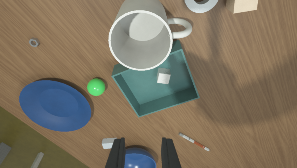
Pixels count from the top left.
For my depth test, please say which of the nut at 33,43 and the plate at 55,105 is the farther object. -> The plate.
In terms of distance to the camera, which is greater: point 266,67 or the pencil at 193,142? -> The pencil at 193,142.
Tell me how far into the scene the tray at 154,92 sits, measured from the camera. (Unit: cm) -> 46.6 cm.
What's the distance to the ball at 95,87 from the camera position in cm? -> 41.4 cm.
